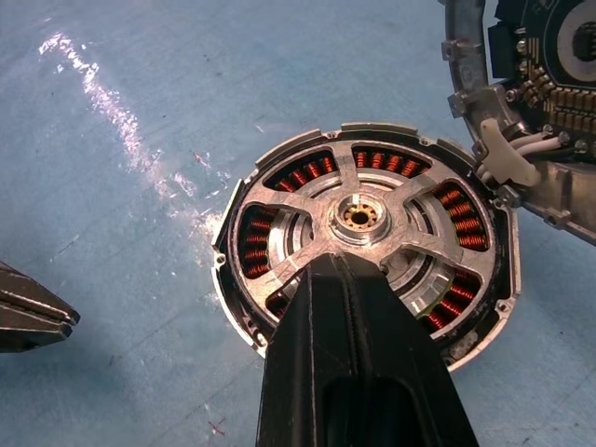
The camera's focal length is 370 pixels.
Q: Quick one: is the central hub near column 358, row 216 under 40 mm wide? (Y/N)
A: Y
